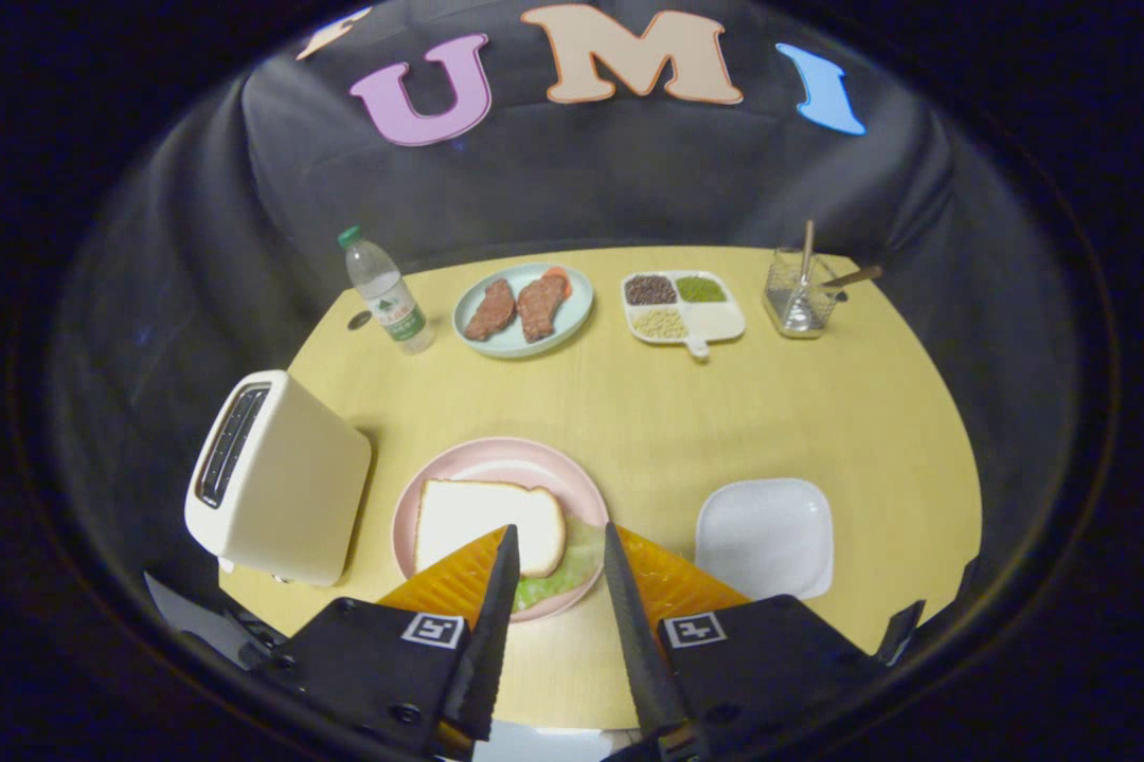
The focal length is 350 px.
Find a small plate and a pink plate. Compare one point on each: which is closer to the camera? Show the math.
Small plate: pixel (505, 345), depth ≈ 47.0 cm
Pink plate: pixel (501, 458), depth ≈ 34.1 cm
Compare the depths: 34.1 < 47.0
Closer to the camera: pink plate
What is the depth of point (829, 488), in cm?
27.9
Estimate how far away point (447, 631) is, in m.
0.060
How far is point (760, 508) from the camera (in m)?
0.281
